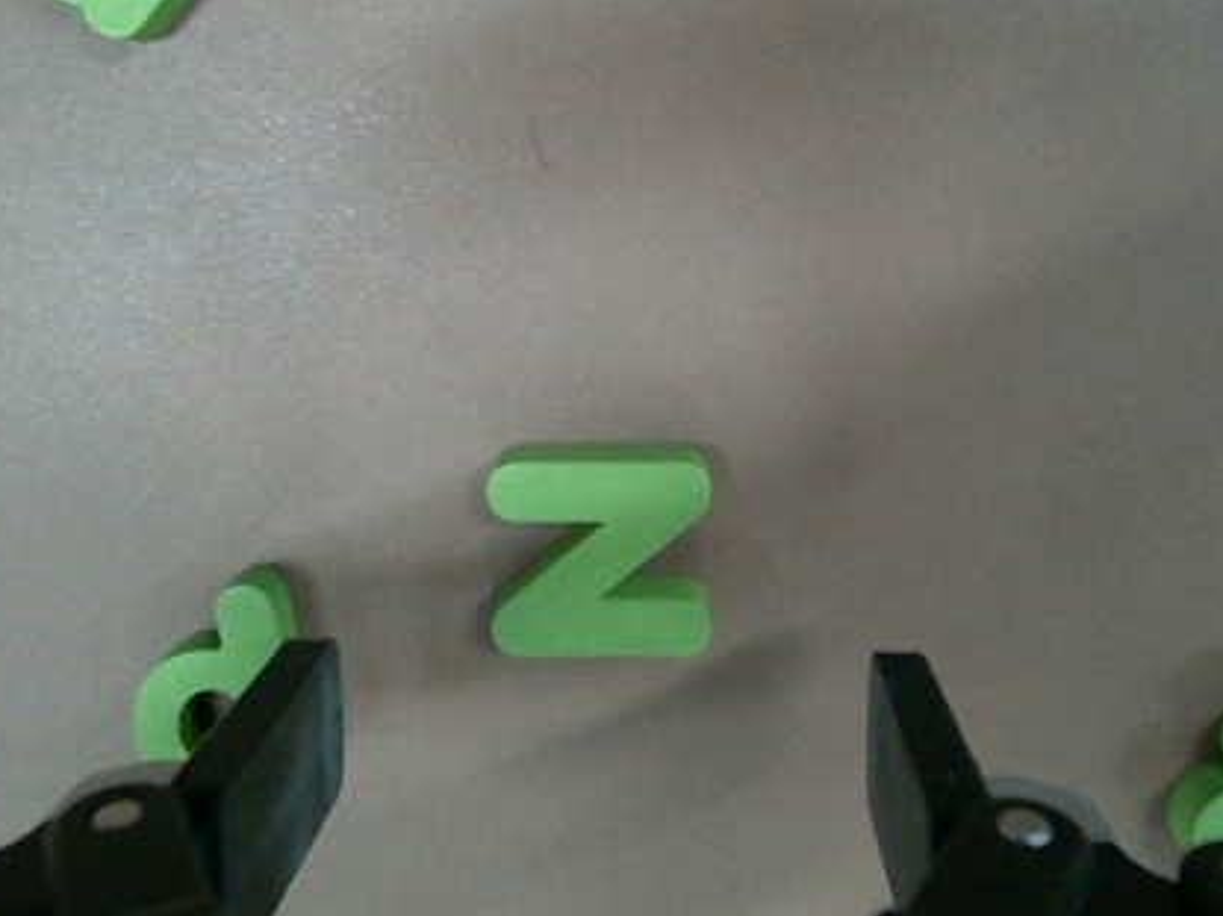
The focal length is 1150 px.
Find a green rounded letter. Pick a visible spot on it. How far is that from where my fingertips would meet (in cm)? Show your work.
Where the fingertips would meet: pixel (603, 724), depth ~ 16.4 cm
Green rounded letter: pixel (216, 664), depth ~ 16.4 cm
Ahead = object depth - fingertip depth = 16.4 - 16.4 = 0.0 cm
Right of the fingertips ~ -5.6 cm
Down from the fingertips ~ -0.9 cm
Distance = sqrt(ahead**2 + right**2 + down**2) = sqrt(0.0**2 + (-5.6)**2 + (-0.9)**2) = 5.7 cm
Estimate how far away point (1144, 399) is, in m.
0.168
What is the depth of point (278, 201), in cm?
16.1
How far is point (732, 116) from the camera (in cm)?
16.1
